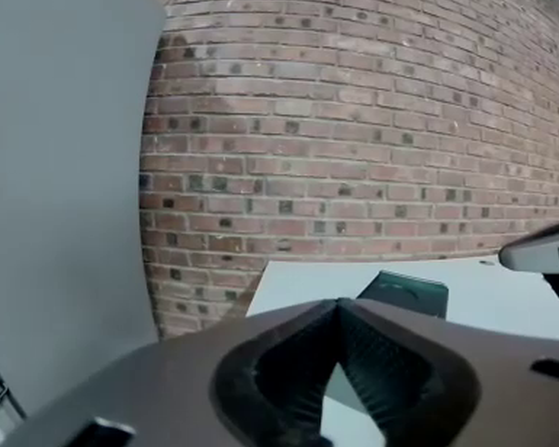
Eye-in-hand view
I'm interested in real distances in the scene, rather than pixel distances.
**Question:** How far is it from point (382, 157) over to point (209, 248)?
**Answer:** Around 23.8 inches.

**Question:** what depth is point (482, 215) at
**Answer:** Around 23.4 inches.

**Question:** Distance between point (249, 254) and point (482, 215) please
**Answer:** Around 33.5 inches.

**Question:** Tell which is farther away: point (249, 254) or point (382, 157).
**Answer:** Point (249, 254).

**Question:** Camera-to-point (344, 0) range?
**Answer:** Around 19.2 inches.

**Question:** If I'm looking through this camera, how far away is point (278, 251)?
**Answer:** Around 26.8 inches.

